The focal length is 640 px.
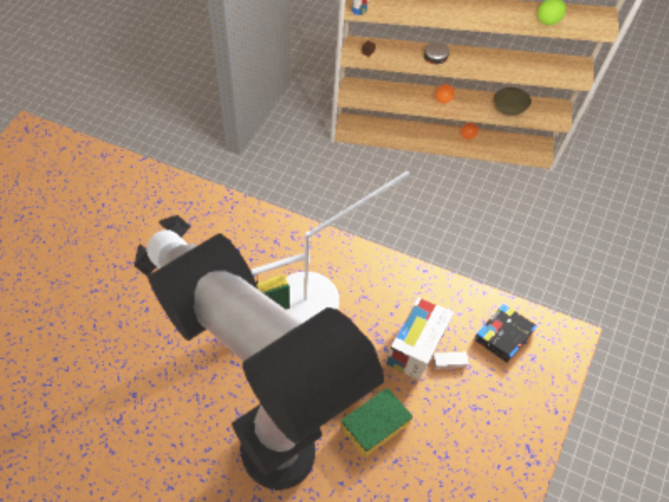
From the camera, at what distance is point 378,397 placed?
116.2cm

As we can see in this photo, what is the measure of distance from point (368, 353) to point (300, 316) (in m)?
0.632

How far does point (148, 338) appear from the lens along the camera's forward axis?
1.241 meters

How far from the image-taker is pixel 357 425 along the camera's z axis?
1.130 meters

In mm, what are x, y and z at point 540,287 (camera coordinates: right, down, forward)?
(708, 141, 2445)

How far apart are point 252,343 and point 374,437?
0.510 metres

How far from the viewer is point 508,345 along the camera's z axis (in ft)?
4.092

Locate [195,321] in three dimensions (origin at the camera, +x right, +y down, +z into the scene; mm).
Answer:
(-171, 88, 781)

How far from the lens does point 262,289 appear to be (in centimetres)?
116.2

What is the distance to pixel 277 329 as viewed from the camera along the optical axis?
68.3cm

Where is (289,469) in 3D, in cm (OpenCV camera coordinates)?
(-7.5, 37.4, 108.2)

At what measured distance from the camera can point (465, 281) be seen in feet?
4.437

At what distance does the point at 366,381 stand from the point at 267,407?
11.0cm

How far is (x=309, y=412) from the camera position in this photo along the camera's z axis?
62.3 centimetres

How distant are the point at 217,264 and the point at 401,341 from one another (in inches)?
19.36

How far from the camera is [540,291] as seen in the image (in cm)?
243.7
